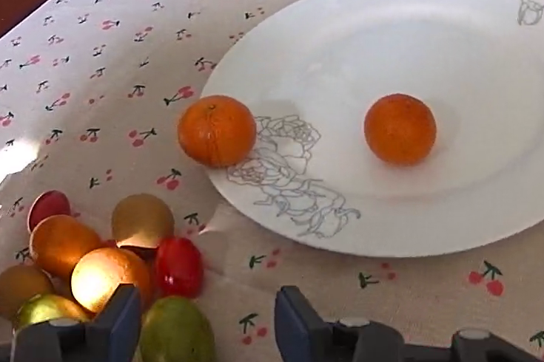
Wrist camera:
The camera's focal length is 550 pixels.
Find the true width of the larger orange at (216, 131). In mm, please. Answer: 35 millimeters
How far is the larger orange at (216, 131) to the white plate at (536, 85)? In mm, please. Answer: 153 millimeters
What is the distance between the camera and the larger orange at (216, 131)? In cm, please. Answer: 23.3 centimeters
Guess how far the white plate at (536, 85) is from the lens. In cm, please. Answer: 22.3 centimeters
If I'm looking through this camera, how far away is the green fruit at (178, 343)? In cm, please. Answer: 17.8 centimeters
